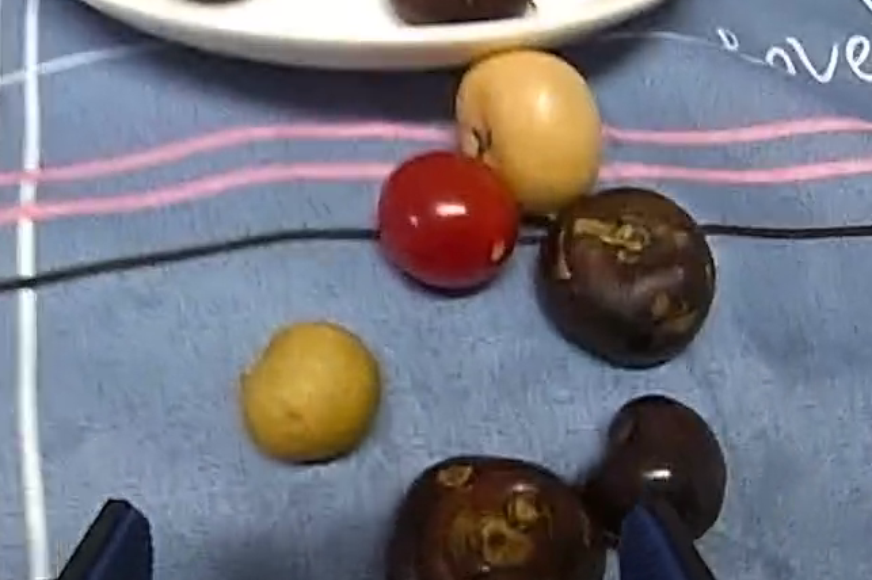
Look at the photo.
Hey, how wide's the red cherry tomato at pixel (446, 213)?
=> 31 millimetres
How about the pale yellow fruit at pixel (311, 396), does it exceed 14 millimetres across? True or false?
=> True
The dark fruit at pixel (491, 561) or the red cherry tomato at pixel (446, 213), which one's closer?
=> The dark fruit
